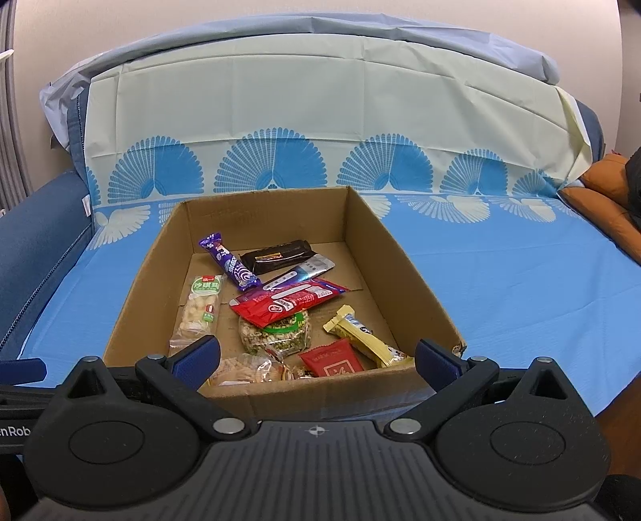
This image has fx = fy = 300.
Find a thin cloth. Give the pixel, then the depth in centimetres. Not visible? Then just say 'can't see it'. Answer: column 500, row 281, 46.0 centimetres
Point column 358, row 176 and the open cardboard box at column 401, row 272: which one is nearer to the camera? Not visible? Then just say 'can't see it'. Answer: The open cardboard box at column 401, row 272, it seems.
